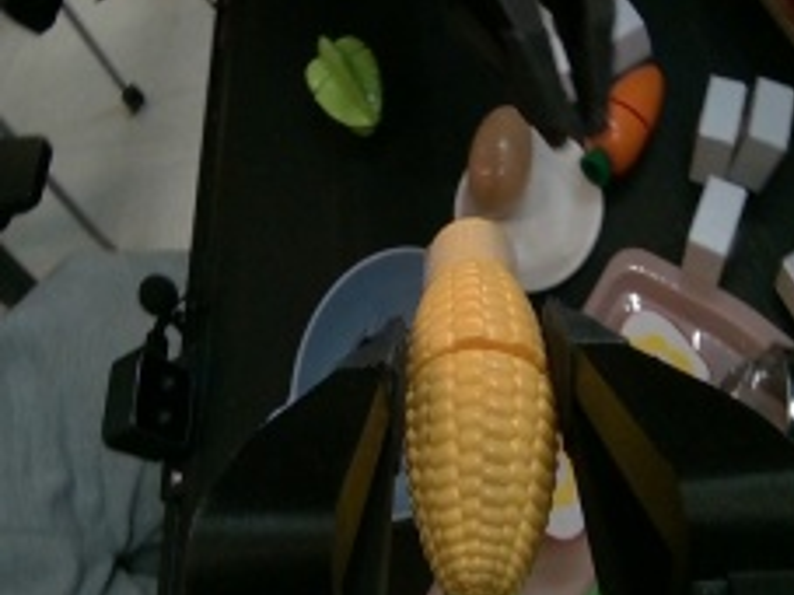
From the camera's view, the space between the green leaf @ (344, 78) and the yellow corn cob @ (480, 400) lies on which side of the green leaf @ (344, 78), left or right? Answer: right
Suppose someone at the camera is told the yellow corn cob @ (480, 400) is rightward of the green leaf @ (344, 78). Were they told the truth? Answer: yes
